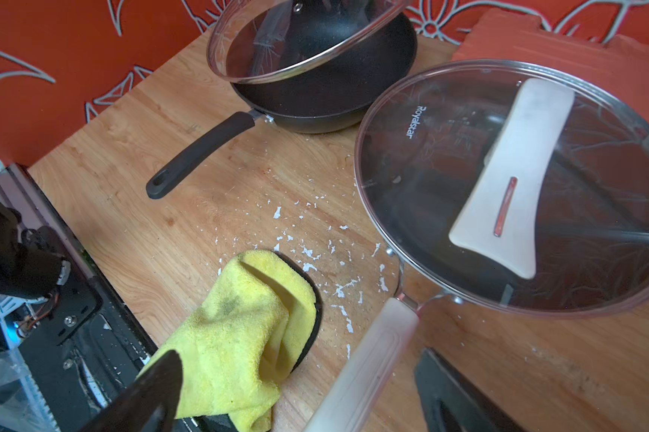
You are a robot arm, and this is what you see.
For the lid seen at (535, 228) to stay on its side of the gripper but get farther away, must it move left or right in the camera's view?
right
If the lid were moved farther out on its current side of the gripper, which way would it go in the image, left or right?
right
